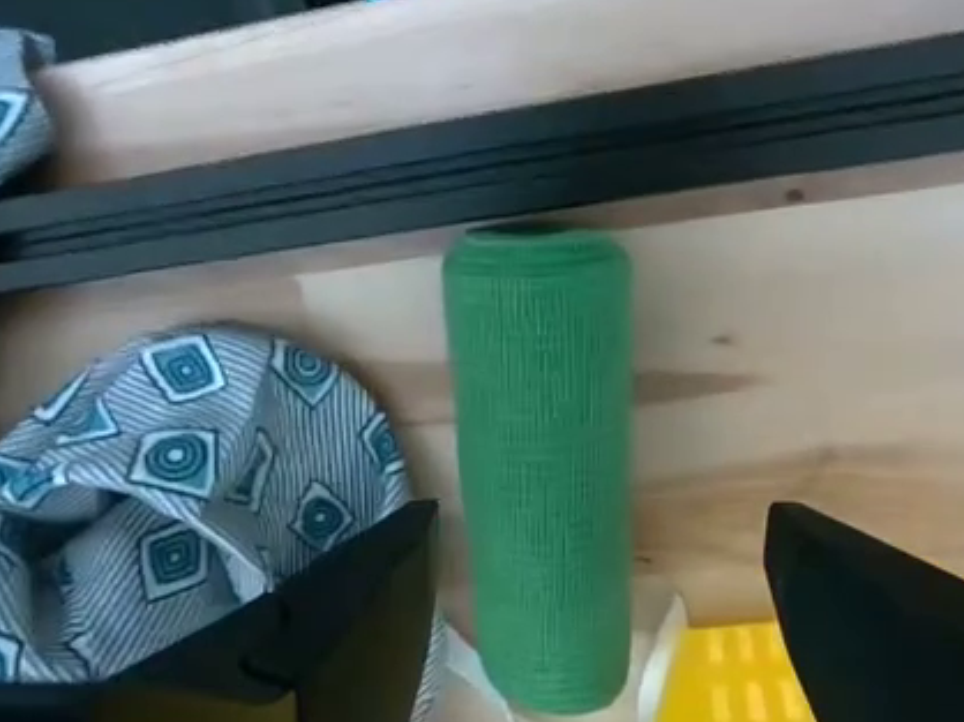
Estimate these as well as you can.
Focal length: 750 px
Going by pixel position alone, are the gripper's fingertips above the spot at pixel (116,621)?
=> yes
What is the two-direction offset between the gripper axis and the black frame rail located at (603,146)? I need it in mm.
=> right: 3 mm, up: 51 mm
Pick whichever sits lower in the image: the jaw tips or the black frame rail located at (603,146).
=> the jaw tips
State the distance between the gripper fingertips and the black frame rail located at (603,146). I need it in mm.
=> 79 mm
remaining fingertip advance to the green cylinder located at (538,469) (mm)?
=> 41 mm
